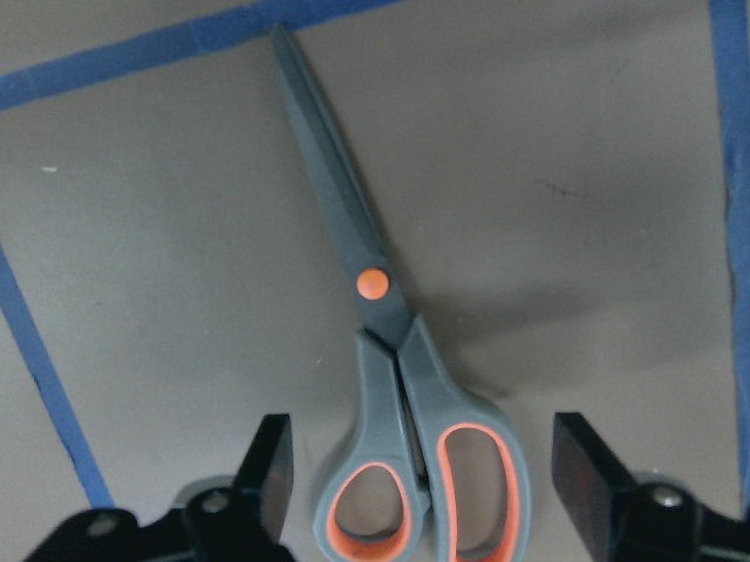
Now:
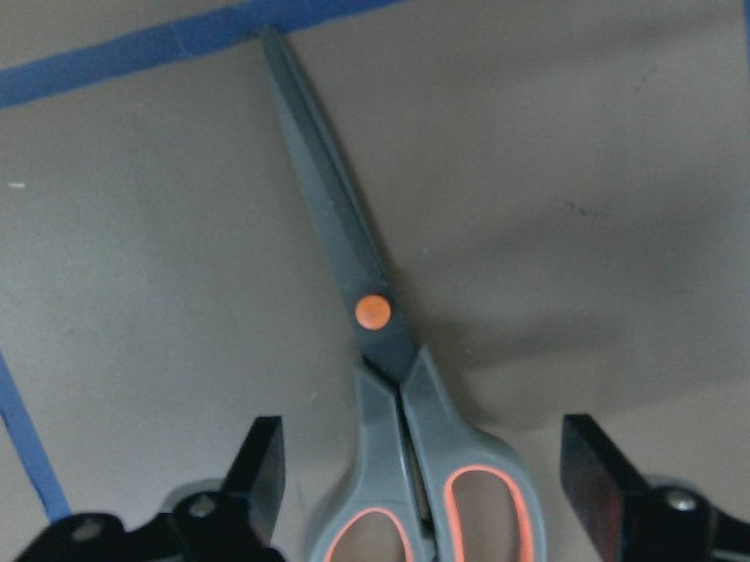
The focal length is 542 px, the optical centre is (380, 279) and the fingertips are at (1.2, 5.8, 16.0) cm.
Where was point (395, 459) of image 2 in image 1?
[393, 418]
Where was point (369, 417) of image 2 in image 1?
[370, 380]
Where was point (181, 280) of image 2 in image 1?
[198, 255]
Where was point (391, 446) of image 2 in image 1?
[390, 406]
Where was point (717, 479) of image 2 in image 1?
[691, 437]
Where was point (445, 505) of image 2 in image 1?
[439, 459]
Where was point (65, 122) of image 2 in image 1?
[92, 111]
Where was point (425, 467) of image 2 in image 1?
[421, 426]
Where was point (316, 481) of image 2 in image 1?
[322, 439]
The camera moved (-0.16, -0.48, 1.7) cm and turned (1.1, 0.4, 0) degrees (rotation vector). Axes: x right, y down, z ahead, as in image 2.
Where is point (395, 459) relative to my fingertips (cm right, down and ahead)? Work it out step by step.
Same point in image 1: (393, 418)
Lens distortion: small
Without the rotation = (393, 418) rotated by (-1.1, -0.4, 0) degrees = (389, 429)
Disparity in y = 429 - 459 = -30 px
Pixels from centre = 429 - 279 = 150 px
Depth = (focal length * move down - pixels from centre * move ahead) / disparity = (542 * (-0.48) - 150 * 1.7) / (-30) = (-260.16 - 255) / (-30) = -515.16 / (-30) = 17.2 cm
Right of the camera = (x - centre x) * depth / focal length = (395 - 380) * 17.2 / 542 = 0.5 cm
Down from the camera = (y - centre y) * depth / focal length = (459 - 279) * 17.2 / 542 = 5.7 cm
From the fingertips = (right, down, depth) - fingertips = (0.5, 5.7, 17.2) - (1.2, 5.8, 16.0) = (-0.7, -0.1, 1.2) cm
Between the fingers? maybe
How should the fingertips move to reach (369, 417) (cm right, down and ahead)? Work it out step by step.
Same point in image 1: (370, 380)
Lens distortion: small
Without the rotation = (370, 380) rotated by (-1.1, -0.4, 0) degrees = (366, 391)
Disparity in y = 391 - 417 = -26 px
Pixels from centre = 391 - 279 = 112 px
Depth = (focal length * move down - pixels from centre * move ahead) / disparity = (542 * (-0.48) - 112 * 1.7) / (-26) = (-260.16 - 190.4) / (-26) = -450.56 / (-26) = 17.3 cm
Right of the camera = (x - centre x) * depth / focal length = (369 - 380) * 17.3 / 542 = -0.4 cm
Down from the camera = (y - centre y) * depth / focal length = (417 - 279) * 17.3 / 542 = 4.4 cm
From the fingertips = (right, down, depth) - fingertips = (-0.4, 4.4, 17.3) - (1.2, 5.8, 16.0) = (-1.6, -1.4, 1.3) cm
Between the fingers? maybe
